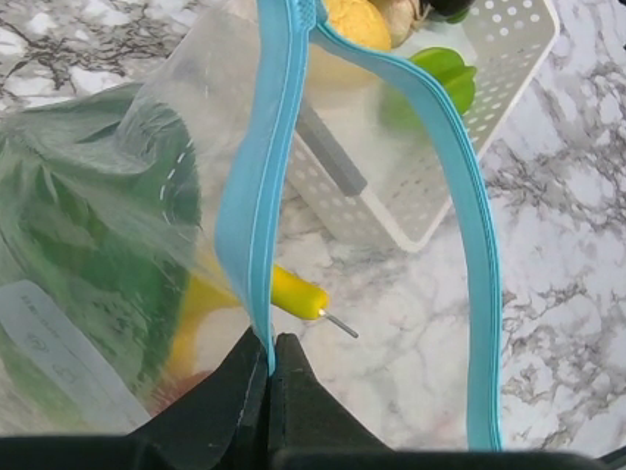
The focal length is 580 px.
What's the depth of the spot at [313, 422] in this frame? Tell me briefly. The spot at [313, 422] lies at roughly 8.4 centimetres from the camera.
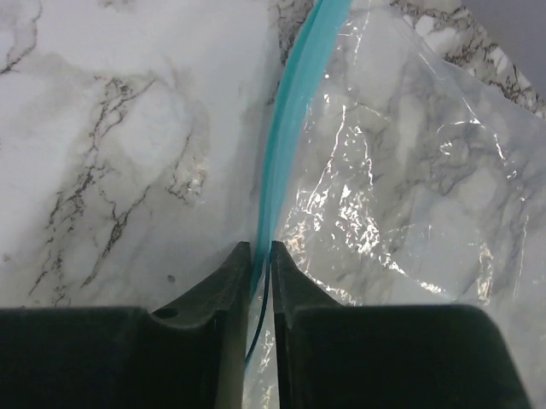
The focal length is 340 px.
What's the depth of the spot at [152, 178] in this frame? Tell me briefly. The spot at [152, 178] lies at roughly 14.3 centimetres from the camera.
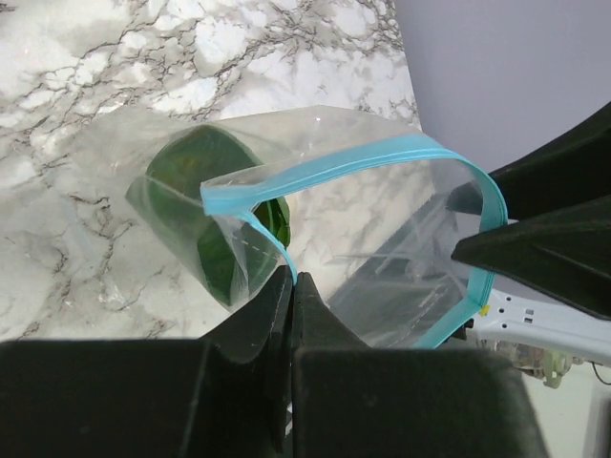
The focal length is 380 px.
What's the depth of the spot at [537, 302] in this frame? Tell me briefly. The spot at [537, 302] lies at roughly 44.1 centimetres from the camera.
